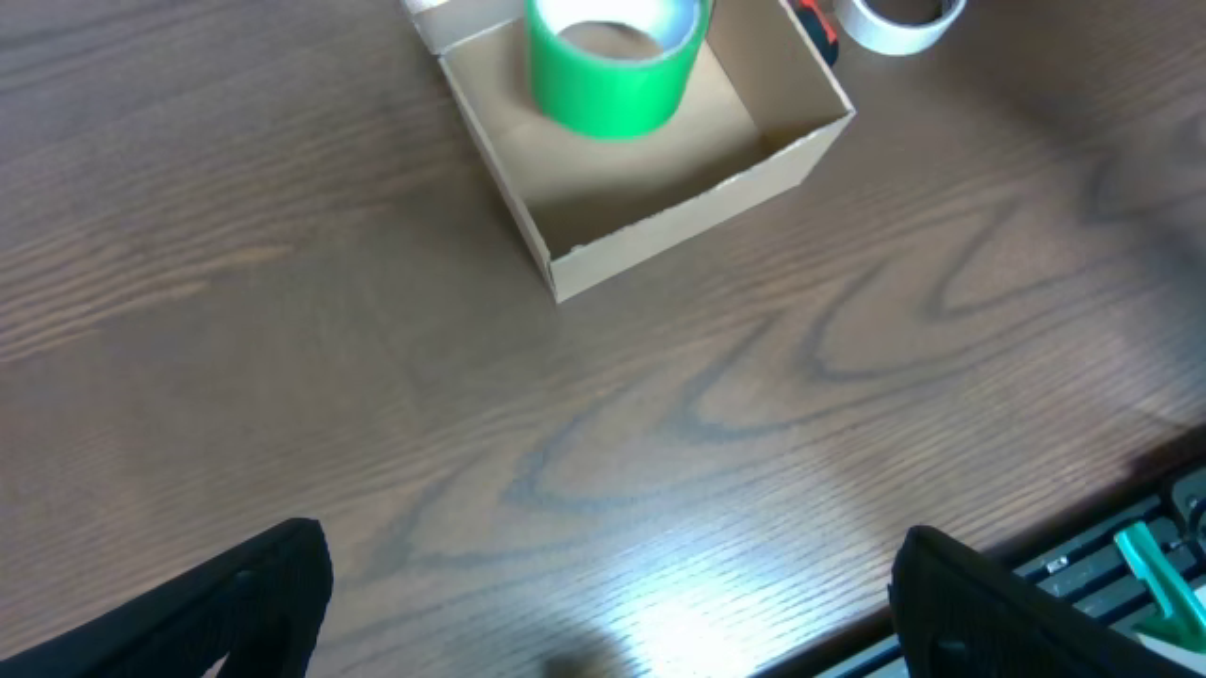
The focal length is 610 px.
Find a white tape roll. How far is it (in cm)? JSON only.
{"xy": [894, 38], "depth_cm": 43.3}
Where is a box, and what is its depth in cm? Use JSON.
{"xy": [609, 198], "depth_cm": 42.8}
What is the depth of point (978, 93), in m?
0.447
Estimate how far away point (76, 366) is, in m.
0.403
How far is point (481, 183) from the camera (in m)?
0.429
